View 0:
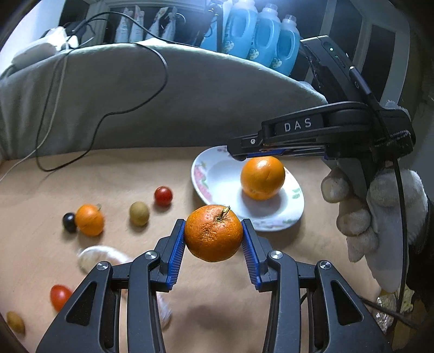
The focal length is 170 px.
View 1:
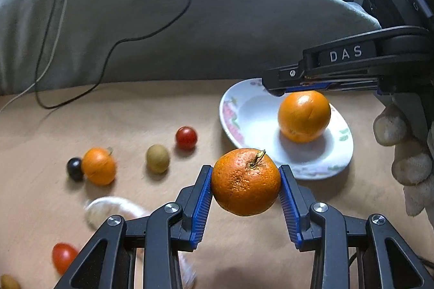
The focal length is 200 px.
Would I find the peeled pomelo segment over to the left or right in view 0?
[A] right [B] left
B
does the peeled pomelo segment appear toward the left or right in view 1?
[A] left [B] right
A
